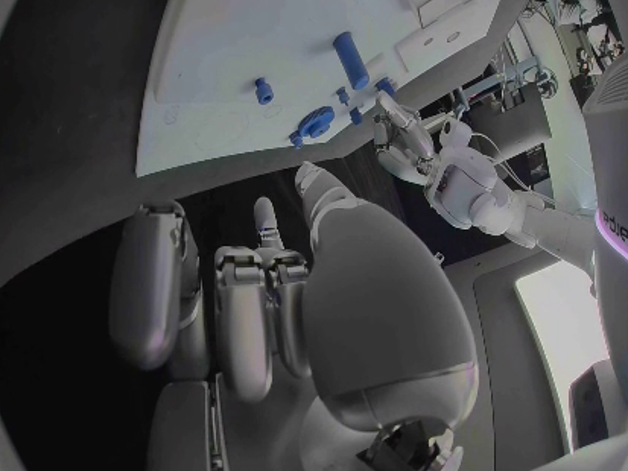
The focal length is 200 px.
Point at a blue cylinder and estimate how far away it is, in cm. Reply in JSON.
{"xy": [352, 61], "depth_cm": 13.5}
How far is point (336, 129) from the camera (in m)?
0.430
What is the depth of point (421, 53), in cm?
22.7
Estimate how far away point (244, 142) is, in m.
0.251
